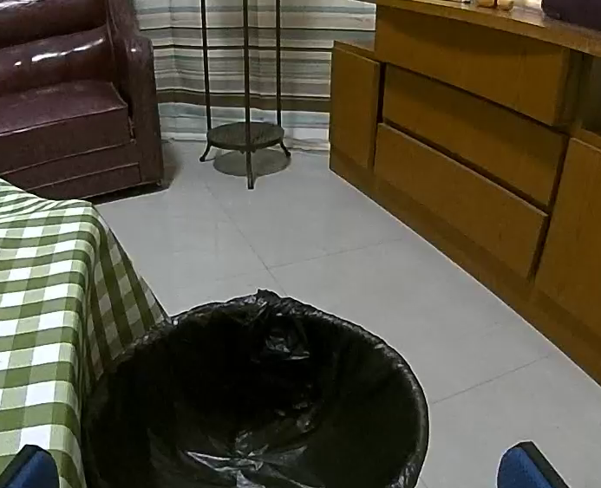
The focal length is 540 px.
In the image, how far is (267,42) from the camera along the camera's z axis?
1.961 metres

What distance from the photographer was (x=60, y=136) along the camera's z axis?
159.9cm

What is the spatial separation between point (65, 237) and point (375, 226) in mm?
1343

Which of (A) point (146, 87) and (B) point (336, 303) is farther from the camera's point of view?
(A) point (146, 87)

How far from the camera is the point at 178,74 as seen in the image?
217.0cm

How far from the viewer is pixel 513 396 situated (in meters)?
1.009

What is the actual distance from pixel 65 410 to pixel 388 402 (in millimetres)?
222

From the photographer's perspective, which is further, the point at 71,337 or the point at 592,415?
the point at 592,415

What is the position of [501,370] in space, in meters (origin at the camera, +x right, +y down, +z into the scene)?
(0.440, 0.266, 1.080)

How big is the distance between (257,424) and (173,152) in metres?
1.876

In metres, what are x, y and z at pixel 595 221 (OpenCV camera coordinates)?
(0.593, -0.058, 0.961)

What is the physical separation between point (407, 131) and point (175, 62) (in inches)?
45.07

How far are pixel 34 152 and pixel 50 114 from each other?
138mm

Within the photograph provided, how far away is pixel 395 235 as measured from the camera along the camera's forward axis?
158.7 cm

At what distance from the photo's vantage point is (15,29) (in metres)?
1.834

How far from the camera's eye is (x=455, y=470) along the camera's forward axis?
851 millimetres

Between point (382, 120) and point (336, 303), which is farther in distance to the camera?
point (382, 120)

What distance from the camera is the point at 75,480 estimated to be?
0.196 meters

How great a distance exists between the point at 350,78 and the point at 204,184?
0.642 m

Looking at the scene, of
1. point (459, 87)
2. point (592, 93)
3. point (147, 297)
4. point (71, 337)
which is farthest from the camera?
point (459, 87)

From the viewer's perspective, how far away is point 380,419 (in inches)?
14.08

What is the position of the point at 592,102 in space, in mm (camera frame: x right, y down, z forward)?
(593, -301, 948)

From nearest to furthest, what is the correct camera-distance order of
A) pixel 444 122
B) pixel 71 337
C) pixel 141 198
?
pixel 71 337 < pixel 444 122 < pixel 141 198
